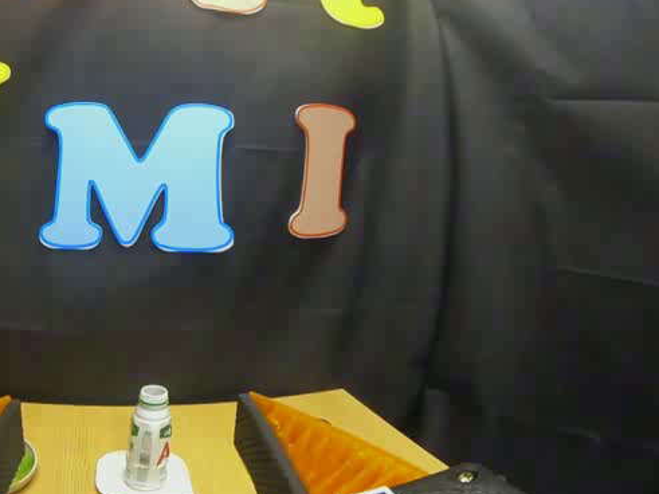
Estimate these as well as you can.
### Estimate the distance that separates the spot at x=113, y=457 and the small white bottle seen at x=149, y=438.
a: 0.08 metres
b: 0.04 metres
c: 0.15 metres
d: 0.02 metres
c

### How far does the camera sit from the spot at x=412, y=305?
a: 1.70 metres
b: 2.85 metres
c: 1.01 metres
c

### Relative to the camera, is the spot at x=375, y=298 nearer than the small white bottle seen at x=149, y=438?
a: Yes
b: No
b

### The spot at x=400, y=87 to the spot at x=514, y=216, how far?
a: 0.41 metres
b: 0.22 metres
a

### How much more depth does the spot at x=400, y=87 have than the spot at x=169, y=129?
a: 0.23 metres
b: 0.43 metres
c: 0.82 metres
a

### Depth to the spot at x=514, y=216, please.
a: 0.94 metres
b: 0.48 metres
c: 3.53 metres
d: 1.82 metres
a

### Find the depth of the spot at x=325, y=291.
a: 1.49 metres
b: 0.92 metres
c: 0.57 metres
b

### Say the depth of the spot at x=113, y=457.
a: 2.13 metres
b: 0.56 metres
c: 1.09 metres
b

